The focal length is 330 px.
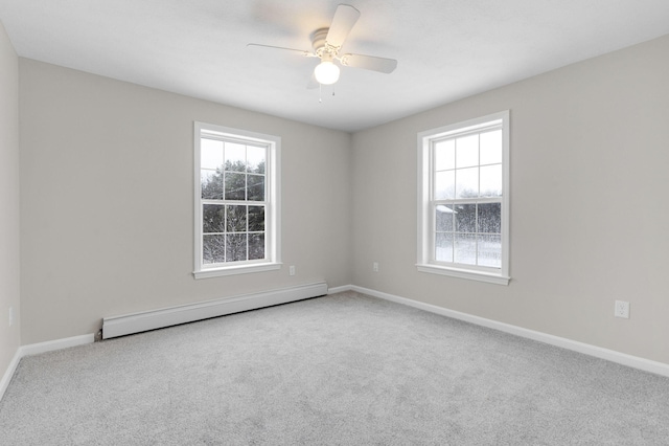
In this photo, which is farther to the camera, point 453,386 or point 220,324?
point 220,324

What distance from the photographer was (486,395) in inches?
84.4

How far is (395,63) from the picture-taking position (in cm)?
235

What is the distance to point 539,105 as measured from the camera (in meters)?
3.06

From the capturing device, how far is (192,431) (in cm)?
177

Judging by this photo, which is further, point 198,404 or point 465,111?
point 465,111

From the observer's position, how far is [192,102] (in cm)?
366

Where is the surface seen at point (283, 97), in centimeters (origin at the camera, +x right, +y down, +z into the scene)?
(-56, -137, 367)

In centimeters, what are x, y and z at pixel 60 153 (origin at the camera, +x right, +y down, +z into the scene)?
(-239, -60, 291)

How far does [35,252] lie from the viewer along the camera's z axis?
9.24ft

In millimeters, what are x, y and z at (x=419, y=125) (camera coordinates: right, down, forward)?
(1053, -1208, 4137)

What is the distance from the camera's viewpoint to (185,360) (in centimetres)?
265

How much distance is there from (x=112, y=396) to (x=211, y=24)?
2528mm

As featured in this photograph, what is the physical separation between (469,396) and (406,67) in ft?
8.53

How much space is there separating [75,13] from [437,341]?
3.70m

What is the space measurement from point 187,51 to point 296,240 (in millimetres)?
2561

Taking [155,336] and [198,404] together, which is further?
[155,336]

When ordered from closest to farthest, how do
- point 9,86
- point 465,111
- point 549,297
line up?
1. point 9,86
2. point 549,297
3. point 465,111

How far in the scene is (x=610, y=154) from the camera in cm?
266

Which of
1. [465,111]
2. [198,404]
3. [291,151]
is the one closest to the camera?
[198,404]

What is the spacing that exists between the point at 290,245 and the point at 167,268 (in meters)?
1.52

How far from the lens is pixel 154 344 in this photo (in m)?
2.97

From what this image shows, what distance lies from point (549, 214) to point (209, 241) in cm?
352
